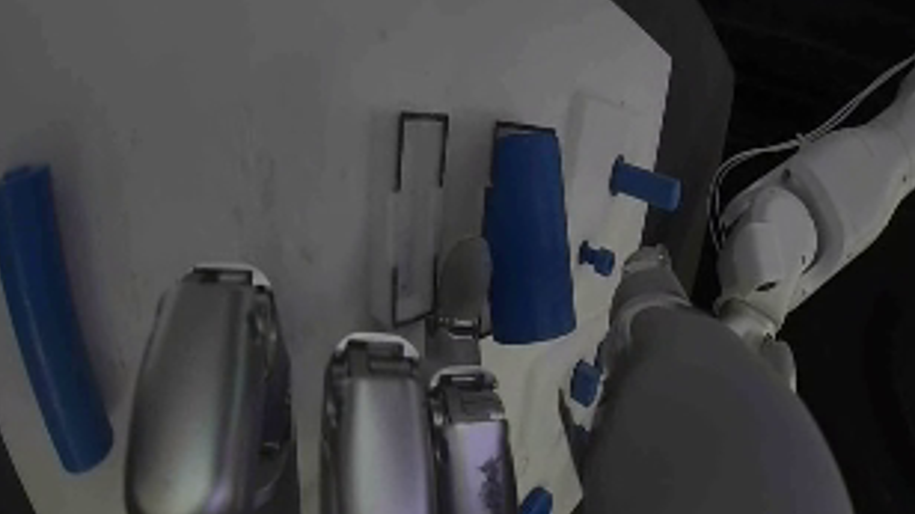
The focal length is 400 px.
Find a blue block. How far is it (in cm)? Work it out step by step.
Location: (530, 224)
Edges: (485, 235), (565, 230)
Size in the image = sqrt((565 - 485)^2 + (235 - 230)^2) = 80 px
Actual size ≈ 3.0 cm
Depth = focal length * actual size / size in the image = 400 * 3.0 / 80 = 15.0 cm
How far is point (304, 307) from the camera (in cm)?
11.1
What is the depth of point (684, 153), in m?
0.398
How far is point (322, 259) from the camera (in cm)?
11.2
